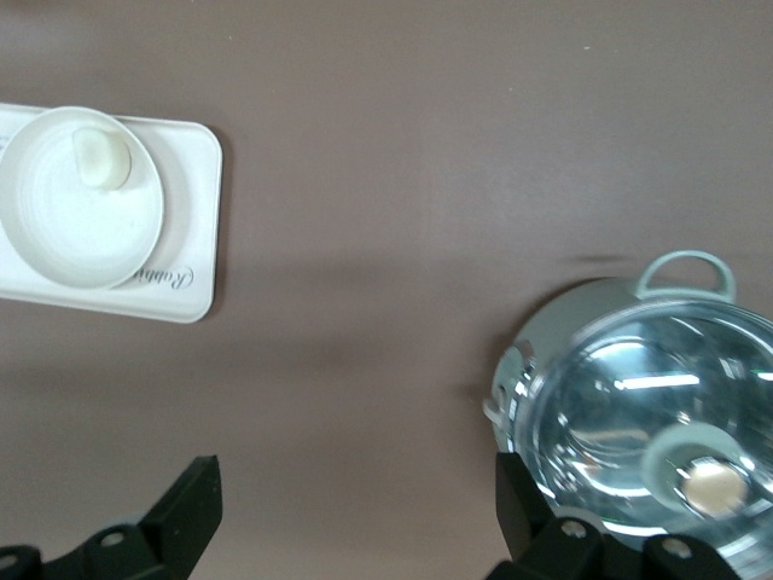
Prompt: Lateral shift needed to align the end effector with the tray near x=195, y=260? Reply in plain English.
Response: It comes to 20.4 centimeters left.

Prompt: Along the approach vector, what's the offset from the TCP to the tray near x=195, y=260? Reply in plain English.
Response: Something like 37.1 centimeters.

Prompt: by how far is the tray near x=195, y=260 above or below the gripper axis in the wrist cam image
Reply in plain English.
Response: Roughly 5.3 centimeters up.

